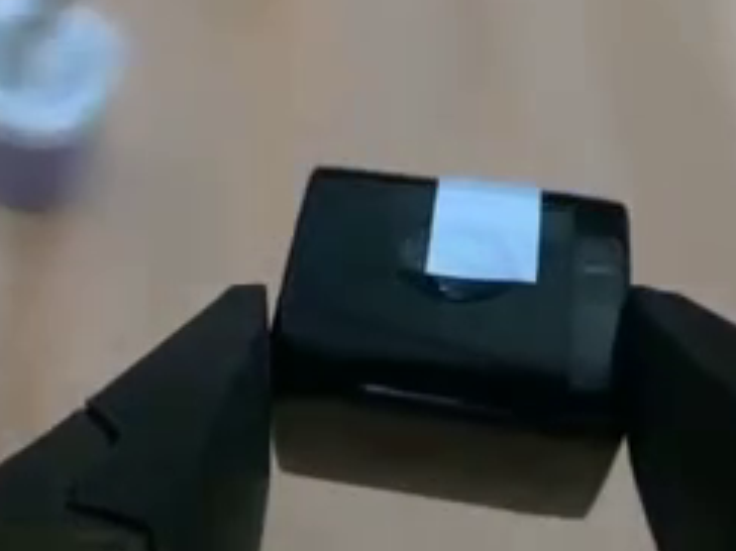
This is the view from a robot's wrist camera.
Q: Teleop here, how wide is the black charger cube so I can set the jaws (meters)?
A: 0.033
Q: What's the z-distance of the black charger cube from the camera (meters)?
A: 0.099
